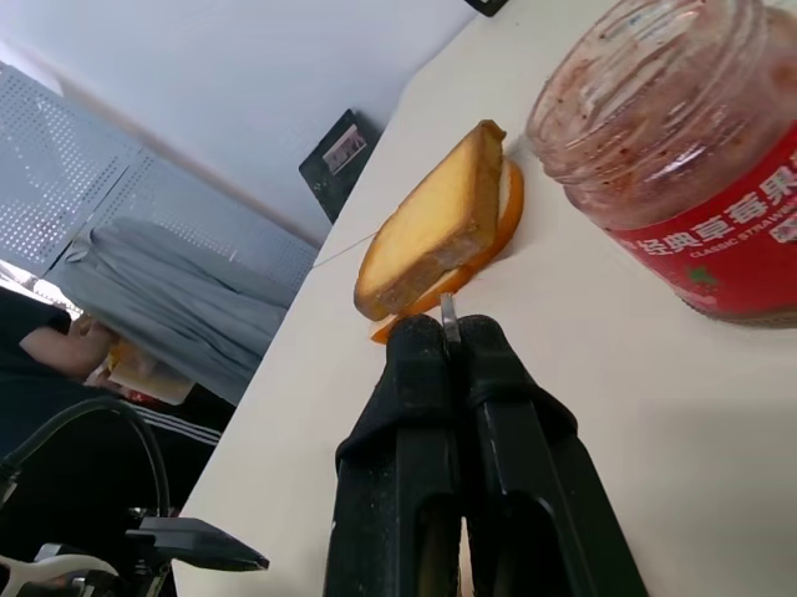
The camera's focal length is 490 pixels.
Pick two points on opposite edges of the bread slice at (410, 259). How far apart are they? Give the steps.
Actual size: about 12.7 cm
Edges: (360, 311), (501, 167)
Size in pixels = sqrt((501 - 360)^2 + (311 - 167)^2) = 202 px
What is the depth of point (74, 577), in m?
0.207
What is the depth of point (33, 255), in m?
1.231
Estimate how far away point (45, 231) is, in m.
1.251
